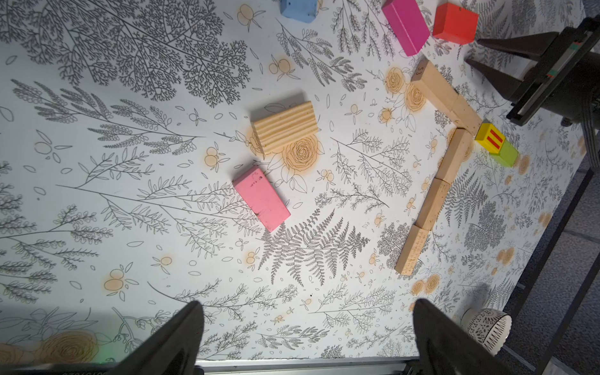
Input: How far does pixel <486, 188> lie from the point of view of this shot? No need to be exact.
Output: 398 millimetres
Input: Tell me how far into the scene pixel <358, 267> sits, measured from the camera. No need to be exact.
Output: 311 millimetres
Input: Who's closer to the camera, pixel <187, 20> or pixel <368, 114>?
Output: pixel <187, 20>
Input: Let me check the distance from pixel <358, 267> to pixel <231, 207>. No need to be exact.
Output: 202 millimetres
